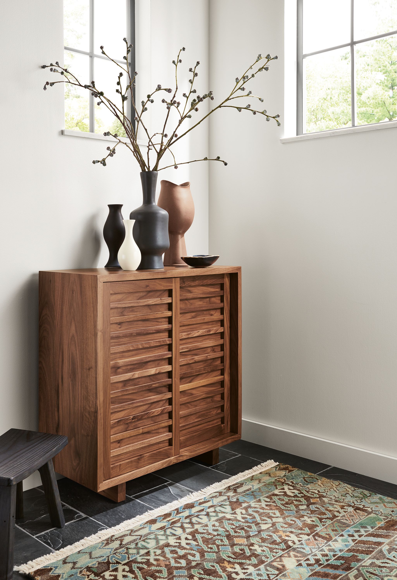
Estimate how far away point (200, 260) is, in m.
2.418
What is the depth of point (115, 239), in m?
2.375
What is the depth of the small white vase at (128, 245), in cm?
217.6
